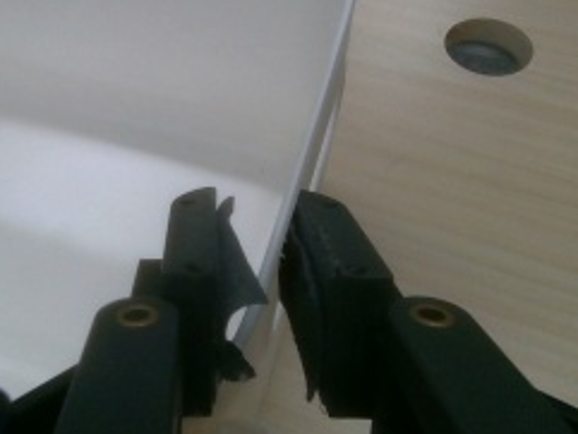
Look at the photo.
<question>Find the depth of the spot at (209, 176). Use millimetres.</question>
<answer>270 mm</answer>
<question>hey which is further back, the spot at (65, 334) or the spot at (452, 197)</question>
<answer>The spot at (452, 197)</answer>
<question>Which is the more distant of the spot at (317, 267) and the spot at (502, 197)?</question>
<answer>The spot at (502, 197)</answer>
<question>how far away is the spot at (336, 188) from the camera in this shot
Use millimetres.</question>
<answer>279 mm</answer>
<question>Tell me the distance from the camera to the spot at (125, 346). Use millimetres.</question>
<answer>62 mm</answer>
